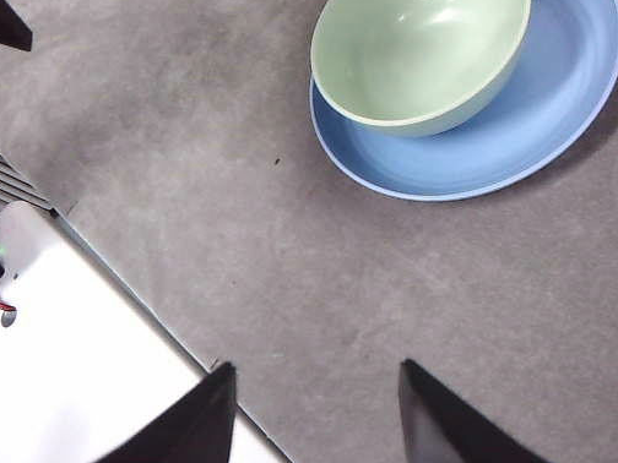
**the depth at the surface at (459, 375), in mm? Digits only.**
316

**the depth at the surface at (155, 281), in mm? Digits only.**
436

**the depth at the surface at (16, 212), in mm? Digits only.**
536

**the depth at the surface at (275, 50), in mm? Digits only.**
464

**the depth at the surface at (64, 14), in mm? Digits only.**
616

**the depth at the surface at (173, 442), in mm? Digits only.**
86

